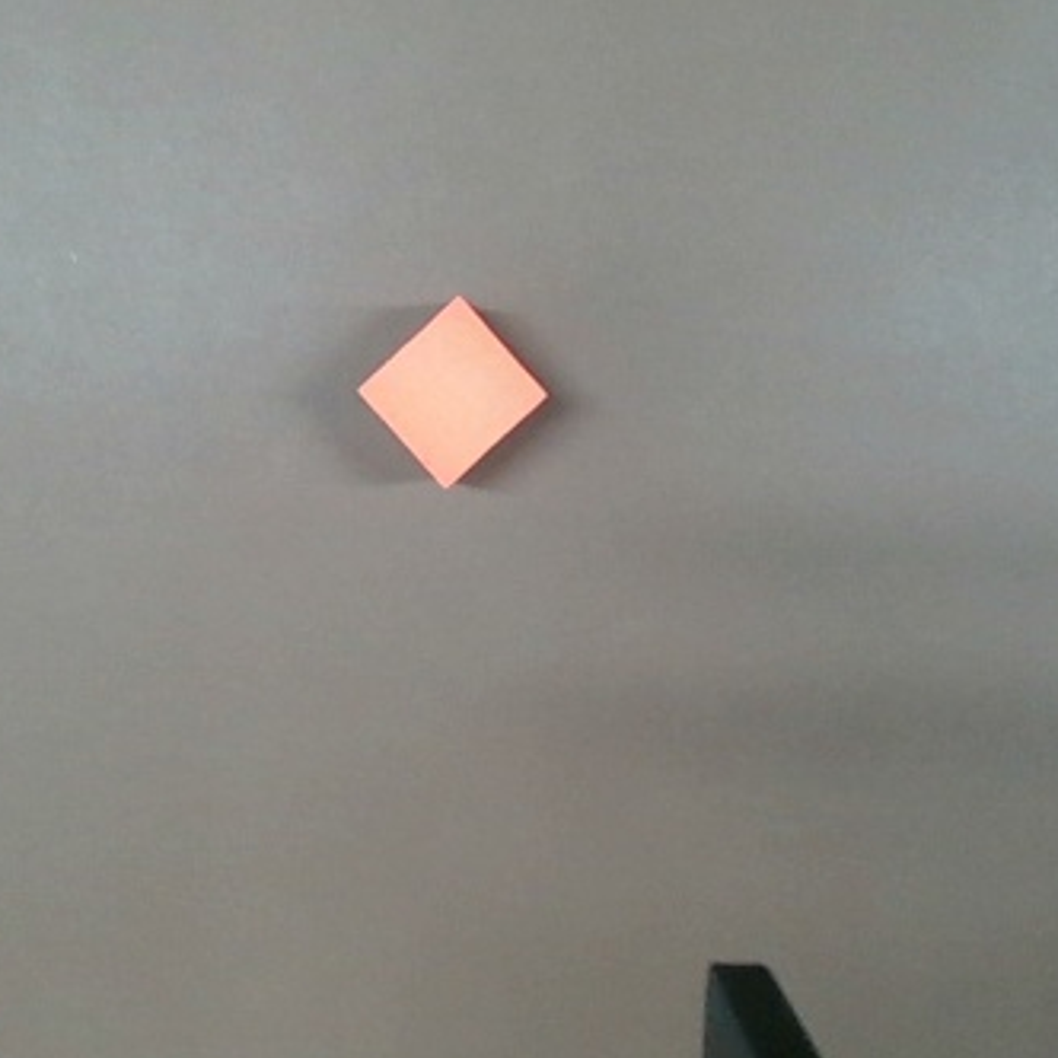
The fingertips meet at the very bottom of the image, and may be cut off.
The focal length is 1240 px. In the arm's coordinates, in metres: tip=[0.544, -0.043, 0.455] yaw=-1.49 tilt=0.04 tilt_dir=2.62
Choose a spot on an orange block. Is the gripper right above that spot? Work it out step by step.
Orange block: at (450, 390)
Where the gripper would land: (421, 576)
Offset right in the image: about 0.016 m
Offset up in the image: about 0.091 m
Image right, in the arm's axes = (cos(yaw), sin(yaw)) = (cos(-1.49), sin(-1.49)) = (0.081, -0.997)
Image up, in the arm's axes = (-sin(yaw), cos(yaw)) = (0.997, 0.081)
Move = offset right * image right + offset up * image up = 0.016 * (0.081, -0.997) + 0.091 * (0.997, 0.081) = (0.092, -0.009) m
New position = tip + move = (0.544, -0.043) + (0.092, -0.009) = (0.636, -0.052) m
Distance to move = sqrt(0.092^2 + (-0.009)^2) = 0.092 m
Lined up (within 0.02 m)? 0.092 >= 0.02, so no
